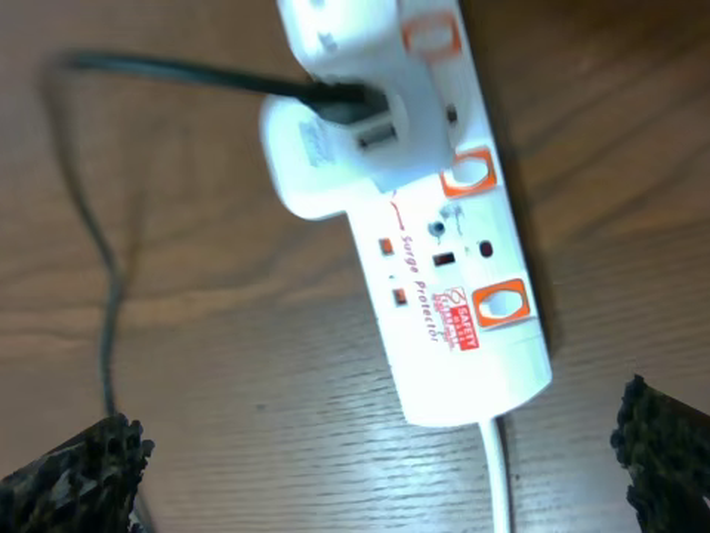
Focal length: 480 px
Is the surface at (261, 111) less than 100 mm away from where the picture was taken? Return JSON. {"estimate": false}
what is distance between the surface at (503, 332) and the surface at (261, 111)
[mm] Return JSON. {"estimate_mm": 156}
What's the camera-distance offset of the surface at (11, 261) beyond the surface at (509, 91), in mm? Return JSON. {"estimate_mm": 112}
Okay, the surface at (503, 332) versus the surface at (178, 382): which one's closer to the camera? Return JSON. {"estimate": "surface at (503, 332)"}
